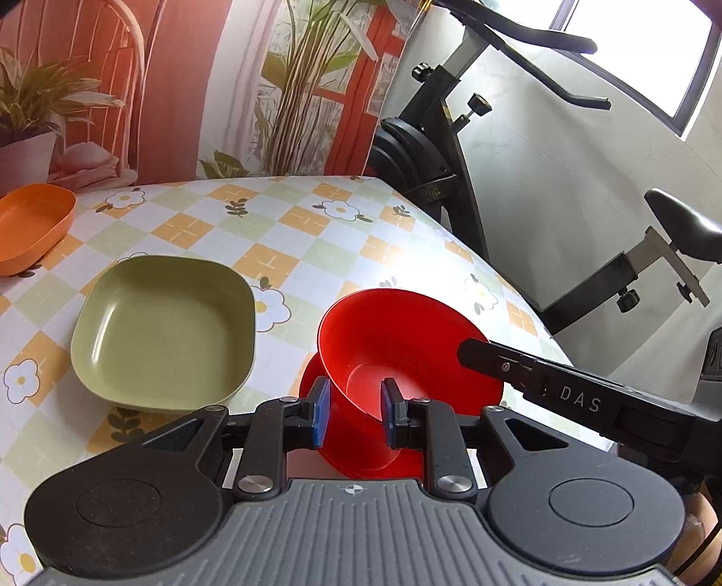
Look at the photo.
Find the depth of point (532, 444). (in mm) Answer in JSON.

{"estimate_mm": 76}

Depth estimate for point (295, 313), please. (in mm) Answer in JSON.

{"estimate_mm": 322}

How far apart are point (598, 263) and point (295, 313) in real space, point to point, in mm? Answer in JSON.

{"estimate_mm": 890}

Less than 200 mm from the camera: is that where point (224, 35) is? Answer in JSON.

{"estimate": false}

